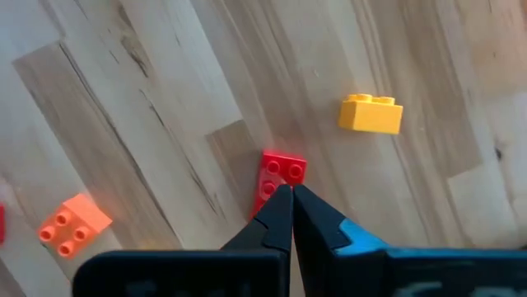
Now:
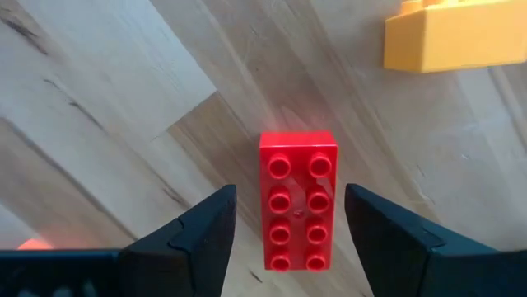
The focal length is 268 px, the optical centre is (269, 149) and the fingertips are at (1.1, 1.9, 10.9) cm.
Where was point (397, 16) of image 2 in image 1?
[346, 101]
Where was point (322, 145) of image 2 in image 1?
[298, 160]
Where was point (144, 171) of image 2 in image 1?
[182, 159]
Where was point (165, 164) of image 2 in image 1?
[197, 158]
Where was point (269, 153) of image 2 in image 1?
[268, 159]
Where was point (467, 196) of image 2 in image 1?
[376, 210]
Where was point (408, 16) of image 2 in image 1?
[350, 102]
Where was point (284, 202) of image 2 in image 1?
[272, 189]
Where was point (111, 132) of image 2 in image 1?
[168, 128]
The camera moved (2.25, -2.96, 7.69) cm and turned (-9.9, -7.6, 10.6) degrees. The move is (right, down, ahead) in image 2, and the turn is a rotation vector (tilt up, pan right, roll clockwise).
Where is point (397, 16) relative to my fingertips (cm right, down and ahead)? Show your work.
Same point in image 1: (346, 101)
Lens distortion: small
Without the rotation = (346, 101) rotated by (9.9, 7.6, -10.6) degrees = (376, 29)
Parallax in x = 376 - 397 = -21 px
Pixels from centre = 376 - 269 = 107 px
Depth = (focal length × move right - pixels from centre × move ahead) / parallax = (268 × 2.25 - 107 × 7.69) / (-21) = (603 - 822.83) / (-21) = -219.83 / (-21) = 10.5 cm
Right of the camera = (x - centre x) × depth / focal length = (397 - 269) × 10.5 / 268 = 5.0 cm
Down from the camera = (y - centre y) × depth / focal length = (16 - 149) × 10.5 / 268 = -5.2 cm
Offset = (right, down, depth) - fingertips = (5.0, -5.2, 10.5) - (1.1, 1.9, 10.9) = (3.9, -7.1, -0.4) cm
Between the fingers? no
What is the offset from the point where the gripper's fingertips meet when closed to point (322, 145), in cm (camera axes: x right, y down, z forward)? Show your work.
Same point in image 1: (298, 160)
Lens distortion: small
Without the rotation = (298, 160) rotated by (9.9, 7.6, -10.6) degrees = (332, 104)
Parallax in y = 104 - 145 = -41 px
Pixels from centre = 104 - 149 = -45 px
Depth = (focal length × move down - pixels from centre × move ahead) / parallax = (268 × (-2.96) - (-45) × 7.69) / (-41) = (-793.28 - (-346.05)) / (-41) = -447.23 / (-41) = 10.9 cm
Right of the camera = (x - centre x) × depth / focal length = (322 - 269) × 10.9 / 268 = 2.2 cm
Down from the camera = (y - centre y) × depth / focal length = (145 - 149) × 10.9 / 268 = -0.2 cm
Offset = (right, down, depth) - fingertips = (2.2, -0.2, 10.9) - (1.1, 1.9, 10.9) = (1.1, -2.1, 0.0) cm
Between the fingers? no
